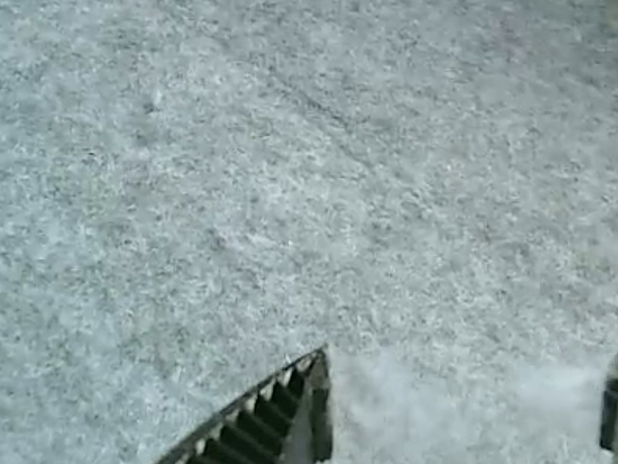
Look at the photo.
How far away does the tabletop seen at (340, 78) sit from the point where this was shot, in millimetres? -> About 249 millimetres.
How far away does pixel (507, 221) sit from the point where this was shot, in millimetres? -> About 229 millimetres.
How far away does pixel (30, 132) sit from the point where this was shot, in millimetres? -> About 221 millimetres.
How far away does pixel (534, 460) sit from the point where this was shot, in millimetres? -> About 190 millimetres.
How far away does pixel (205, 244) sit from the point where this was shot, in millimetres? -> About 210 millimetres.
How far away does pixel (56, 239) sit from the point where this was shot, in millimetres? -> About 205 millimetres.
